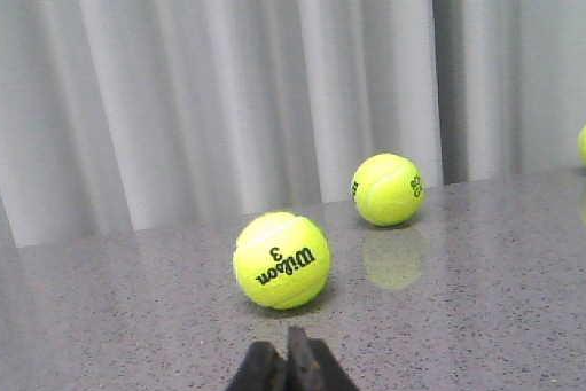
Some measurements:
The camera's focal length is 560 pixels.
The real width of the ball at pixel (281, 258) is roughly 6.6 centimeters.
